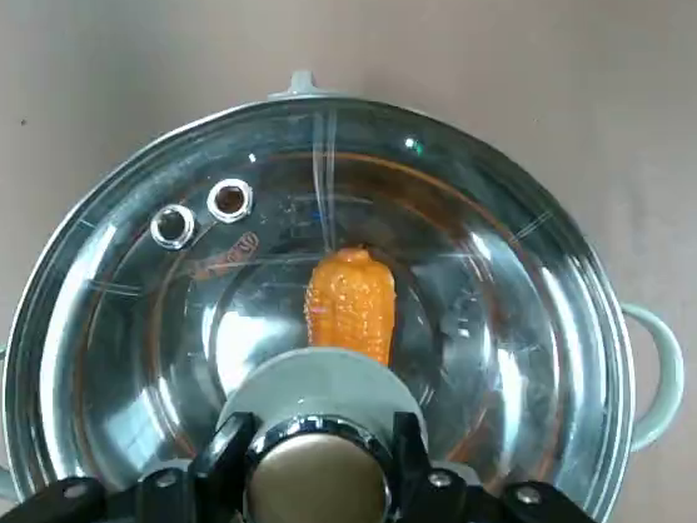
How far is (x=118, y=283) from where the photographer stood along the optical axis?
0.215 meters

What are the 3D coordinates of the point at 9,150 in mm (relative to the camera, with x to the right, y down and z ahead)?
(-214, -70, 307)

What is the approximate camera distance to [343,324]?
244mm

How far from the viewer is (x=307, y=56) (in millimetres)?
310

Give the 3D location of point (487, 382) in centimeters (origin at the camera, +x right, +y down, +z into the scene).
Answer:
(7.2, 6.2, 24.8)

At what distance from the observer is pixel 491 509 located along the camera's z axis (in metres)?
0.101

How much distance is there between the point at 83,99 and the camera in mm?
307

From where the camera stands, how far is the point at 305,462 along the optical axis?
12.9cm

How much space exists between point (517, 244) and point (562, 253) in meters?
0.020

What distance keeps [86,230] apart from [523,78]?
0.892 feet

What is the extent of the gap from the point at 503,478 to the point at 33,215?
0.318 meters

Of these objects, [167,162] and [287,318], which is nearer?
[167,162]

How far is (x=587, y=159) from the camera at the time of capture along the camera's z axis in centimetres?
32.2

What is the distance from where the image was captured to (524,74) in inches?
12.47

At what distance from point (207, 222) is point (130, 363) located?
79 millimetres

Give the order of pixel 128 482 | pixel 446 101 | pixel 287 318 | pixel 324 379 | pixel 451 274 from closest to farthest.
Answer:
pixel 324 379 → pixel 128 482 → pixel 451 274 → pixel 287 318 → pixel 446 101

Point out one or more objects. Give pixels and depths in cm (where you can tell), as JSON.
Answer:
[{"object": "orange corn cob", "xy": [352, 305], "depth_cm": 24.4}, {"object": "glass lid", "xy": [486, 309]}]

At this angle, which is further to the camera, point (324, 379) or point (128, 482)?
point (128, 482)
